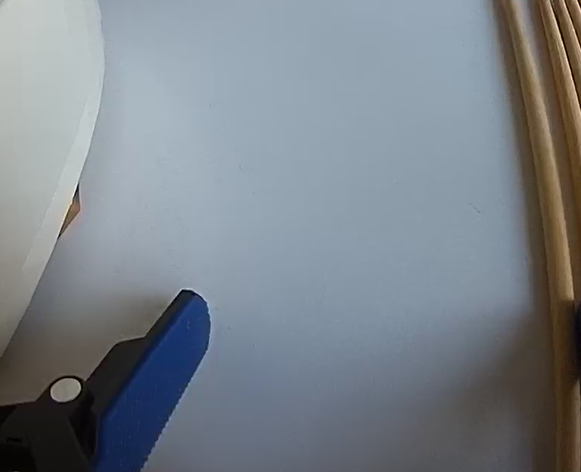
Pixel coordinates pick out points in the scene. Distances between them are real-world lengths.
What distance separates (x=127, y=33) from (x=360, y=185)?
143mm

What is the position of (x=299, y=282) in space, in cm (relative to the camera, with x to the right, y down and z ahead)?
(0.2, 1.4, 13.2)

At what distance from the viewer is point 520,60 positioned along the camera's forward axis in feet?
0.466

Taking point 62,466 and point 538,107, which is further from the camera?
point 538,107

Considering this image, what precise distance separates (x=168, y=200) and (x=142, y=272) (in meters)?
0.026

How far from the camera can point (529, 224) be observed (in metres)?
0.122

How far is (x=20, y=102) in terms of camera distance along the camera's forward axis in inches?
4.23

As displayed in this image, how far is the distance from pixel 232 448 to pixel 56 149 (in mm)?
102

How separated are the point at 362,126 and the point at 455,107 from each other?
33mm

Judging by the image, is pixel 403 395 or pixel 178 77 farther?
pixel 178 77

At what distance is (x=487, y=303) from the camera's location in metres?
0.117

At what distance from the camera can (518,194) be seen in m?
0.126

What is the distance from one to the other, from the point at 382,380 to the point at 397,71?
10.6 centimetres

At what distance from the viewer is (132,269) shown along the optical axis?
0.478 feet

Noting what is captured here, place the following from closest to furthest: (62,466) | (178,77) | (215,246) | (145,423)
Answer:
(62,466)
(145,423)
(215,246)
(178,77)

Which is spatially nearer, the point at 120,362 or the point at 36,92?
the point at 120,362

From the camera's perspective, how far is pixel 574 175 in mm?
121

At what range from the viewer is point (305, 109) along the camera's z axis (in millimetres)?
155

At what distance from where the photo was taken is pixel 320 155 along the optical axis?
5.76 inches

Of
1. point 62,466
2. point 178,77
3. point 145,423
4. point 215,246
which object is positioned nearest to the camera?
point 62,466

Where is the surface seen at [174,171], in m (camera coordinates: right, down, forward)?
(-0.041, -0.021, 0.157)

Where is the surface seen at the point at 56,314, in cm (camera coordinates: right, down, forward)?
(-8.4, 3.0, 14.6)

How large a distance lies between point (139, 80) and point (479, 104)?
13.8cm
